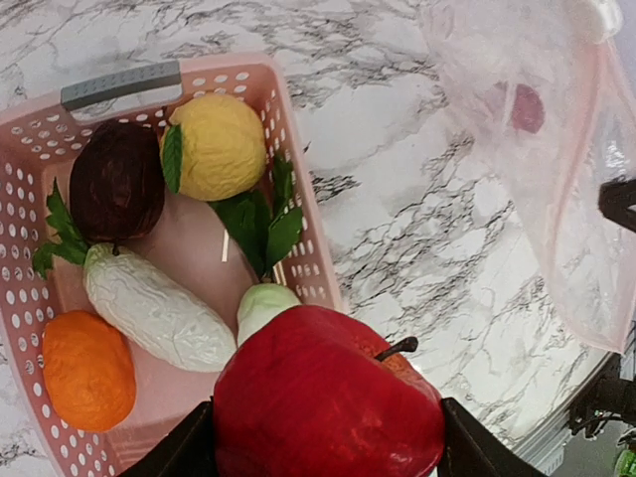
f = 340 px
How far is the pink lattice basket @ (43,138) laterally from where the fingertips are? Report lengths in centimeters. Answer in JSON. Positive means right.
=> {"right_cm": -20.0}
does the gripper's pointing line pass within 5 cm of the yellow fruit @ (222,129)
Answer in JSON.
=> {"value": false}
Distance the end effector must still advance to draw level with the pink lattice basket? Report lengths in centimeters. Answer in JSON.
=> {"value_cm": 12.4}
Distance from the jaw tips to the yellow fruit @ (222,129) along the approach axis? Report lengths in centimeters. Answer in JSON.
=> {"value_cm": 13.6}
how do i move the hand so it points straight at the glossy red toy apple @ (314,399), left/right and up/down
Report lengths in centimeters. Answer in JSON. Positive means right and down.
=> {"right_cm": -0.3, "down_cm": -2.6}
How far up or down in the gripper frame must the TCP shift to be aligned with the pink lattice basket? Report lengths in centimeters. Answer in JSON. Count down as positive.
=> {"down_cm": -8.4}
